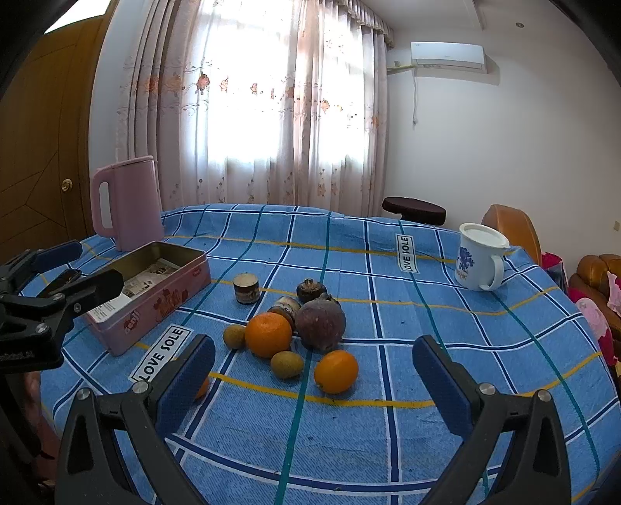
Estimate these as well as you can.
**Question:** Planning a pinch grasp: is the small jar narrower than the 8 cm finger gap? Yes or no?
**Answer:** Yes.

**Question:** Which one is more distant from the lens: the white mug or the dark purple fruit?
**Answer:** The white mug.

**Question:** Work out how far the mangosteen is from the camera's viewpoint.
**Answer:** 30.6 cm.

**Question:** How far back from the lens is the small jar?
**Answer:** 29.0 cm.

